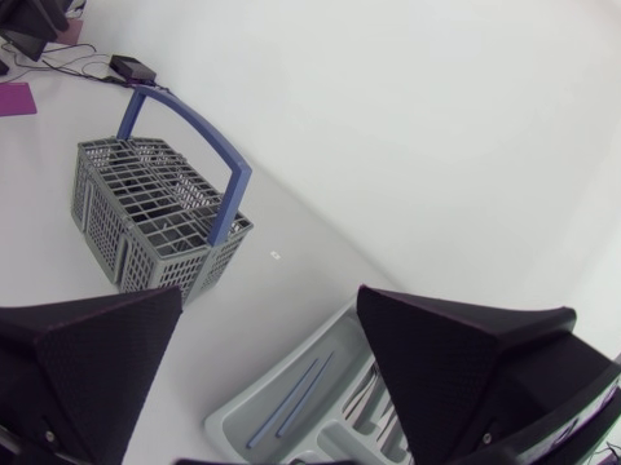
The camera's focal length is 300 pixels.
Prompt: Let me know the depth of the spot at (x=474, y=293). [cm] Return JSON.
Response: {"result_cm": 66.3}

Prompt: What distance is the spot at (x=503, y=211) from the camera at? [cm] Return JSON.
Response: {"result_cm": 59.1}

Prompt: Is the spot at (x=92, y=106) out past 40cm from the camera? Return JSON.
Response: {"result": true}

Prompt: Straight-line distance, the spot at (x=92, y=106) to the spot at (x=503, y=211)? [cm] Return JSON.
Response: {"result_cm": 108.3}

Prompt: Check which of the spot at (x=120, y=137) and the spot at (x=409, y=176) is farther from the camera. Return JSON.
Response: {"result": "spot at (x=409, y=176)"}

